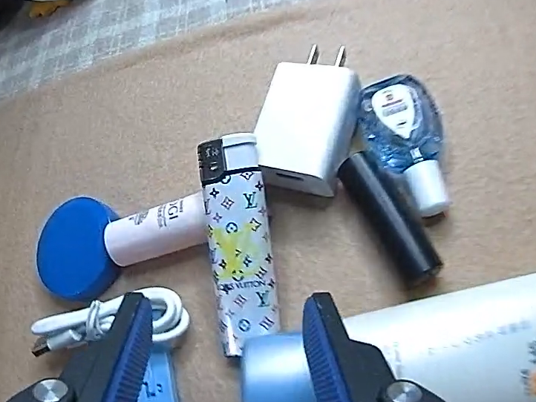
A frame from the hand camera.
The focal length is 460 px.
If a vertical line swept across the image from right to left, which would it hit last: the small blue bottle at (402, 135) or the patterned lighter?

The patterned lighter

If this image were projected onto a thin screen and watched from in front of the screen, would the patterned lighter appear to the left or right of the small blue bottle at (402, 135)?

Left

